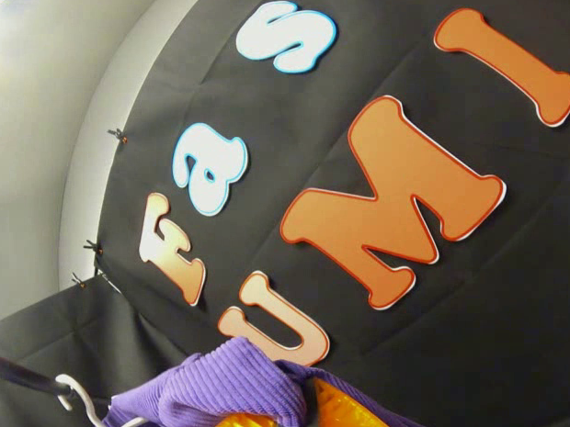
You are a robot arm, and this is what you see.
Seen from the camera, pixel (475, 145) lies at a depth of 445 mm.
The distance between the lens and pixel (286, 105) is 584 mm.
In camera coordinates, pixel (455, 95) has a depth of 443 mm.
